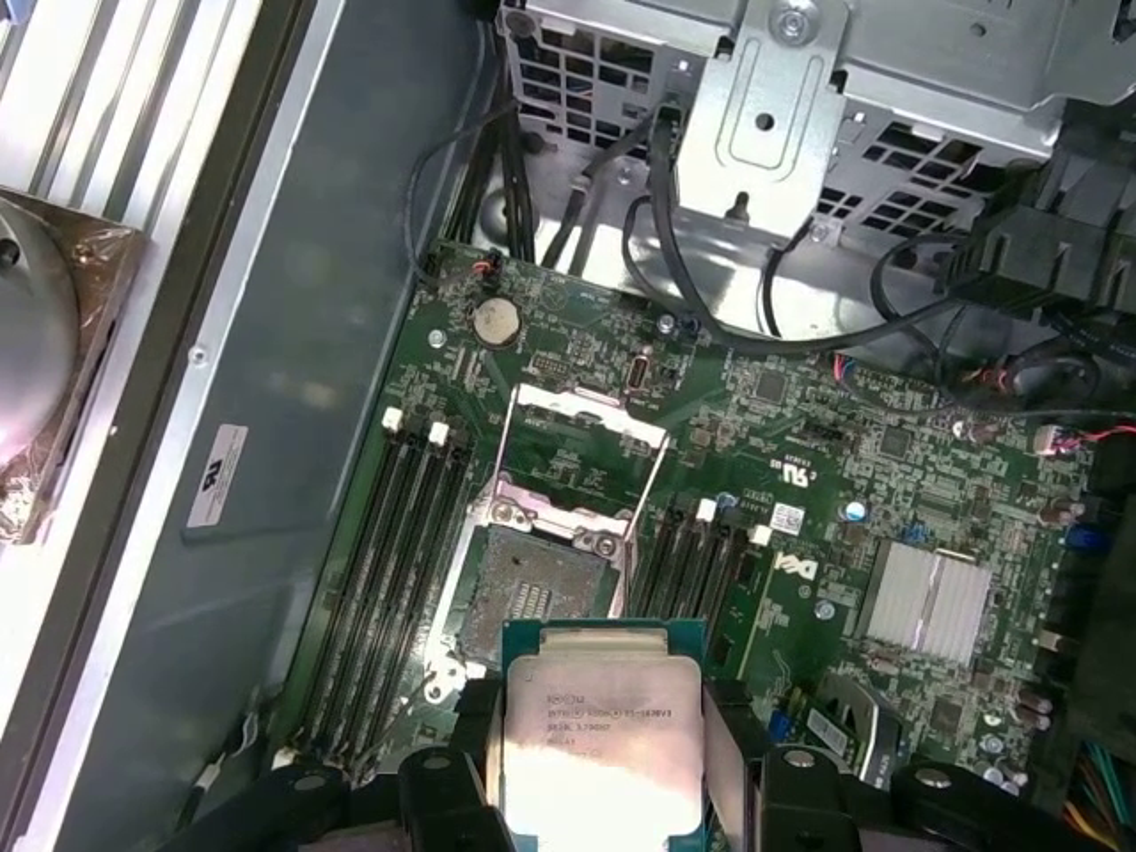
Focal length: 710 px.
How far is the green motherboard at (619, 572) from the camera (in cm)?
30.3
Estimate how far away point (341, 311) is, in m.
0.243
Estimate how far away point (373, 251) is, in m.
0.254
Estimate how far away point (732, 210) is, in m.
0.230
